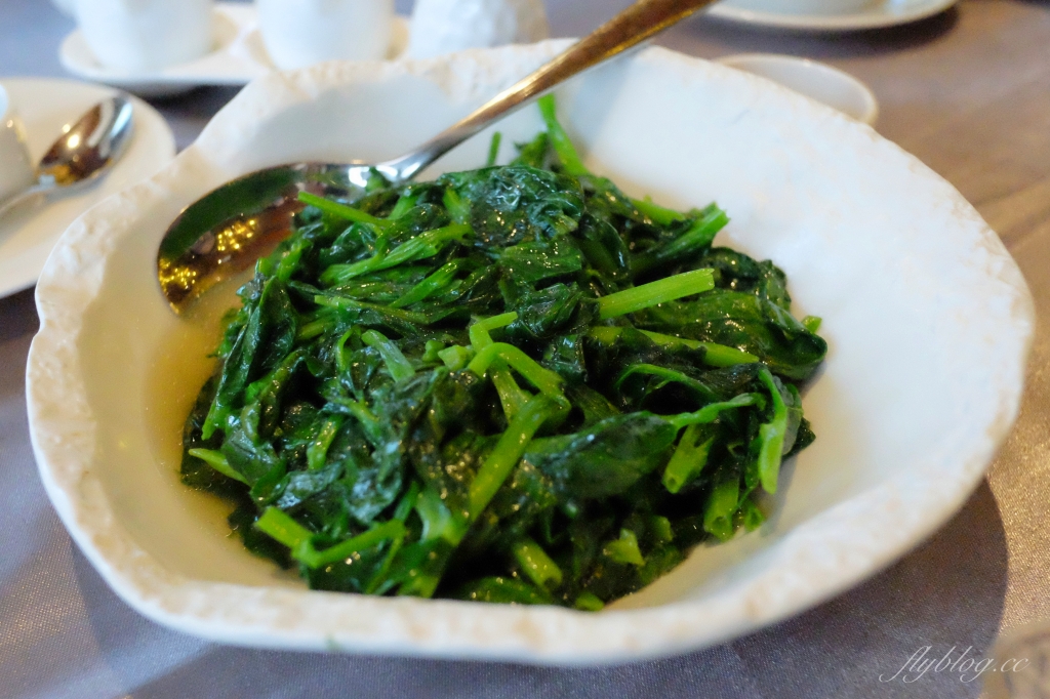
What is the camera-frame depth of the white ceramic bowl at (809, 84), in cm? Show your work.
Edges: (720, 57), (875, 121)
Real size parallel to the image plane: about 8.5 cm
Size in the image = sqrt((875 - 720)^2 + (121 - 57)^2) = 168 px
Focal length: about 790 px
Distance from the camera = focal length * real size / size in the image = 790 * 8.5 / 168 = 40.0 cm
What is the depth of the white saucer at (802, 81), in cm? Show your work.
Edges: (720, 57), (875, 121)
Real size parallel to the image plane: about 8.5 cm
Size in the image = sqrt((875 - 720)^2 + (121 - 57)^2) = 168 px
Distance from the camera = focal length * real size / size in the image = 790 * 8.5 / 168 = 40.0 cm
